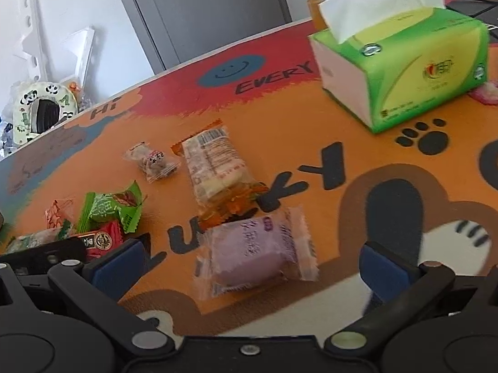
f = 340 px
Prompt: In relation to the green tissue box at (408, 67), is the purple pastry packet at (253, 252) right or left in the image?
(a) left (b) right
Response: (a) left

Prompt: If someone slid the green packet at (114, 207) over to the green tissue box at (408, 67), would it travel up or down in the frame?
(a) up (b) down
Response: (a) up

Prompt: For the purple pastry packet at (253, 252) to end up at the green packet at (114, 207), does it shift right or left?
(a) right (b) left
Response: (b) left

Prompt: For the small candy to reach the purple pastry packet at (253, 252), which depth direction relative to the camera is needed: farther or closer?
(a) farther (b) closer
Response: (b) closer

